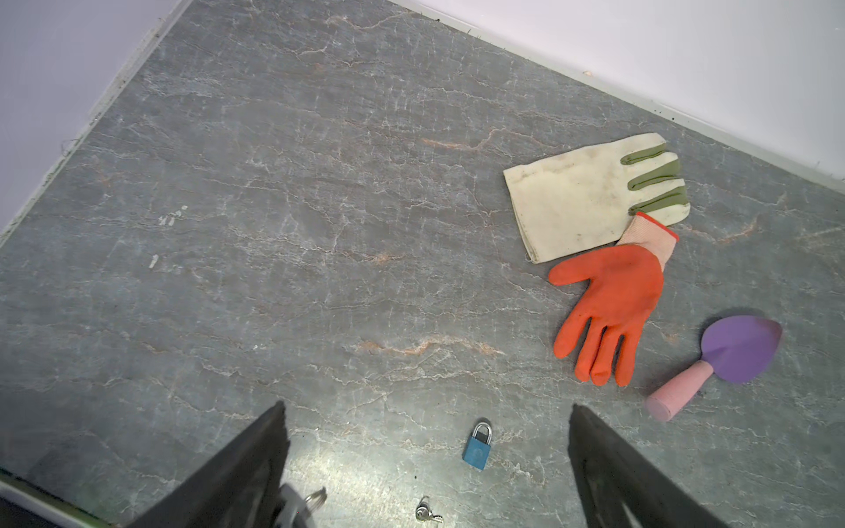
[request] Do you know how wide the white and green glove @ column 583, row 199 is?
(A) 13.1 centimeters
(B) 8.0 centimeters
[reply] A
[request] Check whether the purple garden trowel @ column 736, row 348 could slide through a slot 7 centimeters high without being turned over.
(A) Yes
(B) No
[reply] A
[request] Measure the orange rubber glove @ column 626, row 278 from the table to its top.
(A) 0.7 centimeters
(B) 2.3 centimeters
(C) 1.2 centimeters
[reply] B
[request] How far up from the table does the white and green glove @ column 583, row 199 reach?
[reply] 1.8 centimeters
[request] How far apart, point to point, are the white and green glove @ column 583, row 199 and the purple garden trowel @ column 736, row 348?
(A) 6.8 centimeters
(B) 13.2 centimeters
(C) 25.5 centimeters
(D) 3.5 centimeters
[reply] C
